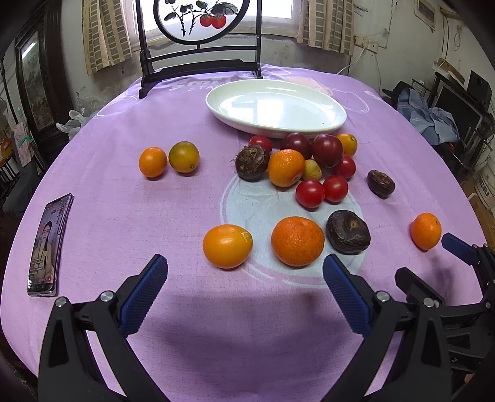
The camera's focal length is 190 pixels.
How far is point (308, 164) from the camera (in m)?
0.21
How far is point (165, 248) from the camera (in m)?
0.17
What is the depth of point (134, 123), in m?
0.32
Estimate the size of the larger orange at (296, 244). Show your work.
True size ≈ 4.1 cm
Opposite edges: (291, 266), (303, 217)
Size in pixels = √((303 − 291)² + (266 − 217)²) = 50 px
